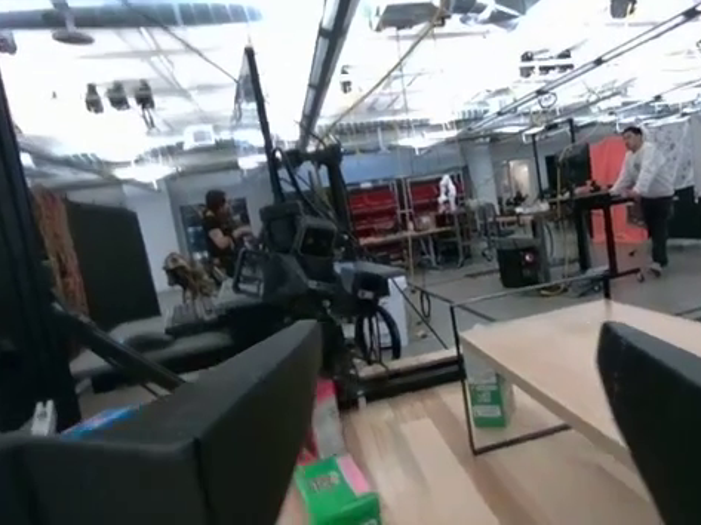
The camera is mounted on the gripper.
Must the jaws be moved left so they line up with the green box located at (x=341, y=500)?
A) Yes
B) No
A) Yes
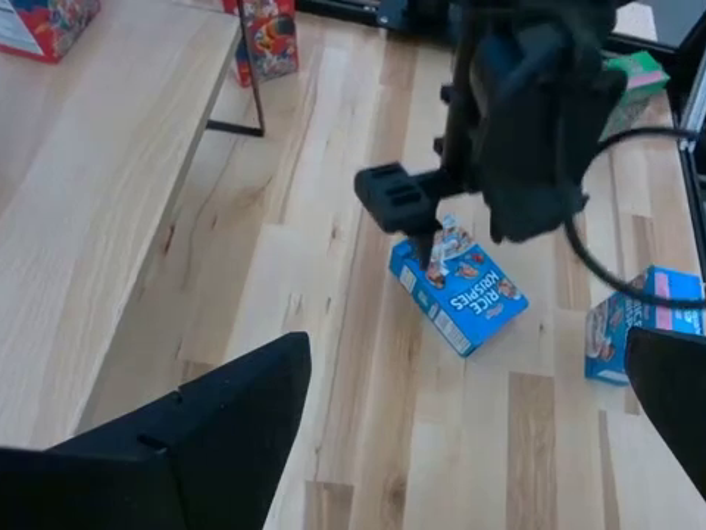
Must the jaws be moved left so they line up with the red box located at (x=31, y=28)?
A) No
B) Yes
B) Yes
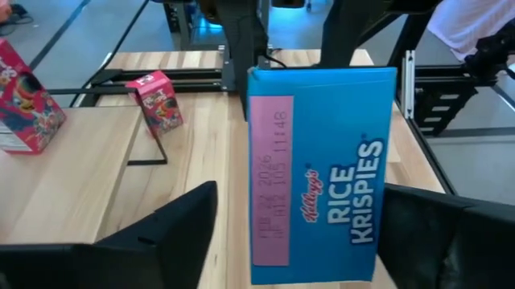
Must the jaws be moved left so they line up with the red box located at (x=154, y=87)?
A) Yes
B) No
A) Yes
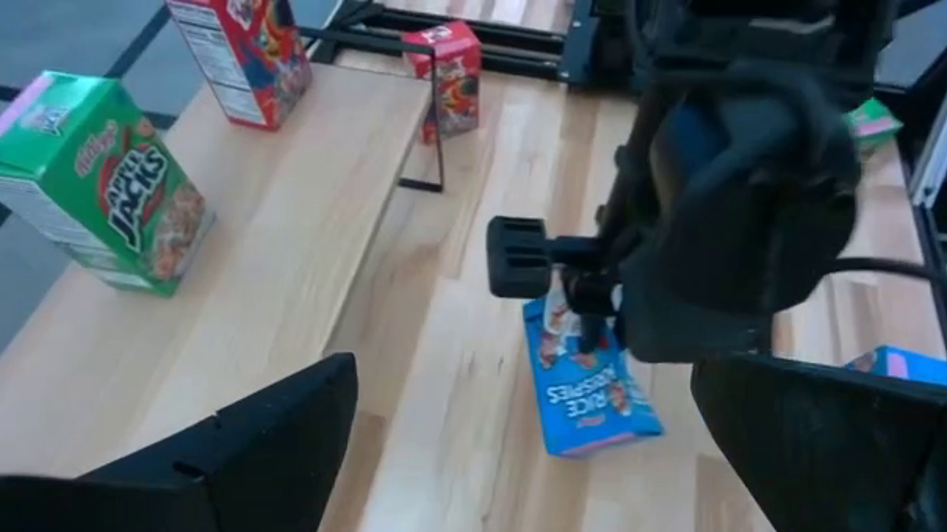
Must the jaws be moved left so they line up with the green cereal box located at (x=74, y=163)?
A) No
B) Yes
B) Yes
